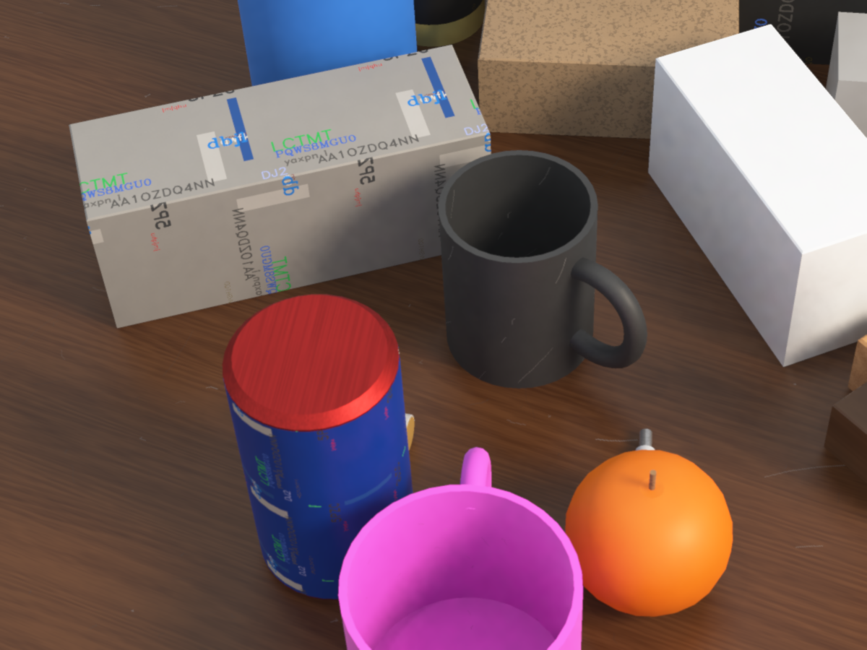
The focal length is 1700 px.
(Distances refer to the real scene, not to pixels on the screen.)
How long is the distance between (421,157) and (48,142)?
0.231m

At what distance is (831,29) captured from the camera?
2.906 feet

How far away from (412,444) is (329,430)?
144 millimetres

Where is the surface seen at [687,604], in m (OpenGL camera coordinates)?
(0.099, -0.110, -0.664)

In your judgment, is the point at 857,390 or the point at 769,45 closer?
the point at 857,390

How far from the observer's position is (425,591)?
2.242ft

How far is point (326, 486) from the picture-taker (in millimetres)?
636

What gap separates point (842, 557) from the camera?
0.702 metres

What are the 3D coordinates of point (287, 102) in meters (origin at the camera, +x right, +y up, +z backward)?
(-0.068, 0.104, -0.795)

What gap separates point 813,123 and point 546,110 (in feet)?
0.502

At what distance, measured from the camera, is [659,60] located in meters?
0.799

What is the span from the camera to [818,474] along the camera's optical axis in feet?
2.396

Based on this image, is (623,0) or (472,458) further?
(623,0)

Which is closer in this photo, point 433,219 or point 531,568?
point 531,568

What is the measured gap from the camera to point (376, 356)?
626 millimetres

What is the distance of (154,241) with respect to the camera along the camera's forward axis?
2.524 ft

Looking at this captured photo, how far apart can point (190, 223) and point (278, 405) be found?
180mm
